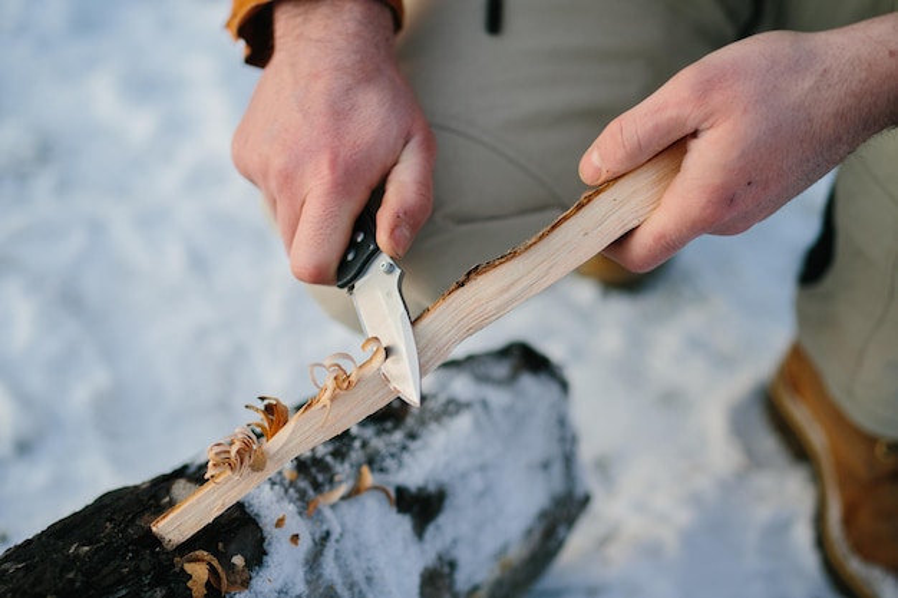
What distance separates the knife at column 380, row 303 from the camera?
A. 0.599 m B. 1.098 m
A. 0.599 m
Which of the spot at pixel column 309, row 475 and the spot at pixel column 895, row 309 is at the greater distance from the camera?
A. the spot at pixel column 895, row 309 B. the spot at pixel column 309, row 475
A. the spot at pixel column 895, row 309
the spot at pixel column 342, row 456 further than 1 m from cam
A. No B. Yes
A. No
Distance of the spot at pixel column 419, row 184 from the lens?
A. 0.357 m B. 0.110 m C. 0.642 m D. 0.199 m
C. 0.642 m
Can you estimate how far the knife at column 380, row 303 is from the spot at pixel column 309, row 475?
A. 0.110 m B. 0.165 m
A. 0.110 m
